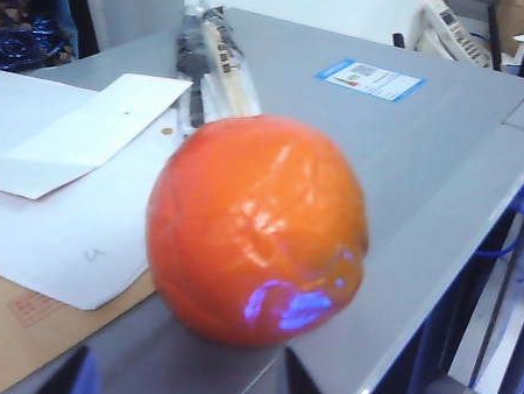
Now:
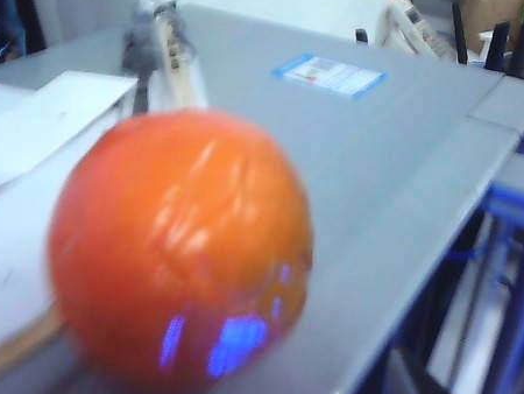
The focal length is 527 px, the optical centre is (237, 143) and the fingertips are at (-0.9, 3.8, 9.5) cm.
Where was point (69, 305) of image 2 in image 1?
[168, 276]
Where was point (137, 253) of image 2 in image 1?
[228, 236]
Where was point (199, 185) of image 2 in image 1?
[278, 182]
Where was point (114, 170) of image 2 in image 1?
[204, 167]
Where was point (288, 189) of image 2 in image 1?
[349, 187]
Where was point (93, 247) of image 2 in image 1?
[189, 230]
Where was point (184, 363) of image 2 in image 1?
[262, 323]
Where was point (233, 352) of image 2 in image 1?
[302, 318]
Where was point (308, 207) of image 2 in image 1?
[365, 202]
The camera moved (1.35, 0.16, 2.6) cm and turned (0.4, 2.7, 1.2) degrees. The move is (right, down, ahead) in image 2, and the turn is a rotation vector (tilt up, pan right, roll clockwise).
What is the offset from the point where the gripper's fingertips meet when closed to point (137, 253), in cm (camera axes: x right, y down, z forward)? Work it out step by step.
In image 1: (228, 236)
Lens distortion: small
With the camera's turn undone = (228, 236) rotated by (-0.4, -2.7, -1.2) degrees = (205, 240)
Disparity in x = 205 - 137 = 68 px
Pixels from centre = 205 - 237 = -32 px
Depth = (focal length * move right - pixels from centre * move ahead) / disparity = (527 * 1.35 - (-32) * 2.6) / 68 = (711.45 - (-83.2)) / 68 = 794.65 / 68 = 11.7 cm
Right of the camera = (x - centre x) * depth / focal length = (137 - 237) * 11.7 / 527 = -2.2 cm
Down from the camera = (y - centre y) * depth / focal length = (253 - 143) * 11.7 / 527 = 2.4 cm
From the fingertips = (right, down, depth) - fingertips = (-2.2, 2.4, 11.7) - (-0.9, 3.8, 9.5) = (-1.3, -1.4, 2.2) cm
If I closed now, would that point be between the fingertips? no
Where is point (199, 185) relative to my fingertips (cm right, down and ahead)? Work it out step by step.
In image 1: (278, 182)
Lens distortion: small
With the camera's turn undone = (278, 182) rotated by (-0.4, -2.7, -1.2) degrees = (254, 185)
Disparity in x = 254 - 199 = 55 px
Pixels from centre = 254 - 237 = 17 px
Depth = (focal length * move right - pixels from centre * move ahead) / disparity = (527 * 1.35 - 17 * 2.6) / 55 = (711.45 - 44.2) / 55 = 667.25 / 55 = 12.1 cm
Right of the camera = (x - centre x) * depth / focal length = (199 - 237) * 12.1 / 527 = -0.9 cm
Down from the camera = (y - centre y) * depth / focal length = (185 - 143) * 12.1 / 527 = 1.0 cm
From the fingertips = (right, down, depth) - fingertips = (-0.9, 1.0, 12.1) - (-0.9, 3.8, 9.5) = (0.0, -2.8, 2.6) cm
If I closed now, would that point be between the fingertips? no
